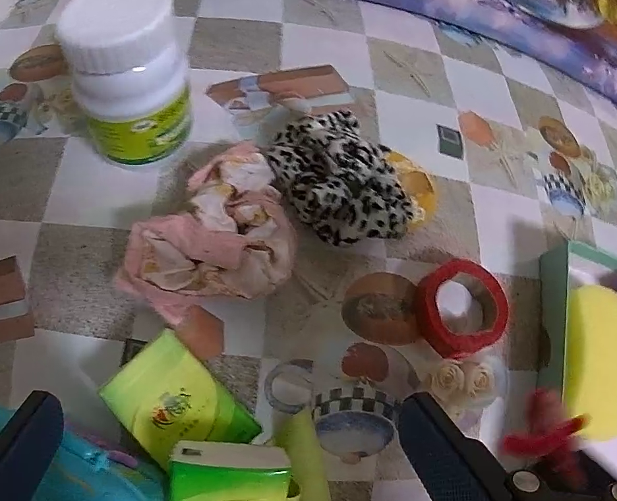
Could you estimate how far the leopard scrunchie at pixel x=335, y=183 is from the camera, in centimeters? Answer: 20.0
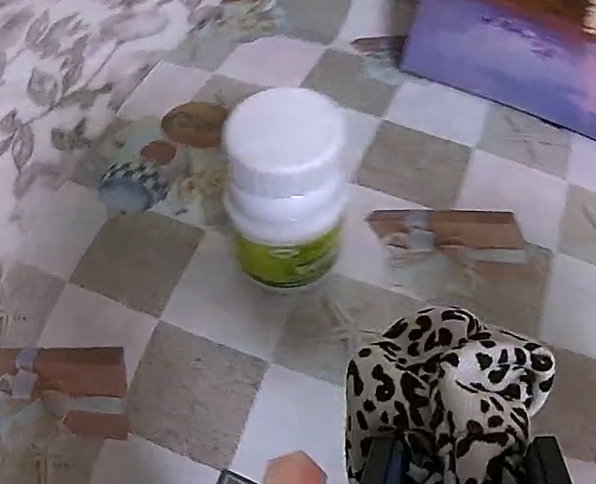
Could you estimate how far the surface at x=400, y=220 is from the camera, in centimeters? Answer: 32.1
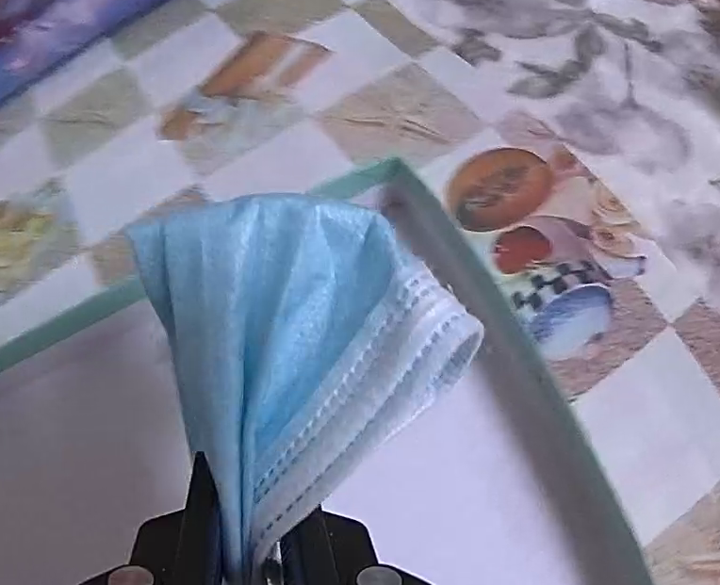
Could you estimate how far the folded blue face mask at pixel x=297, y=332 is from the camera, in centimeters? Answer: 11.0
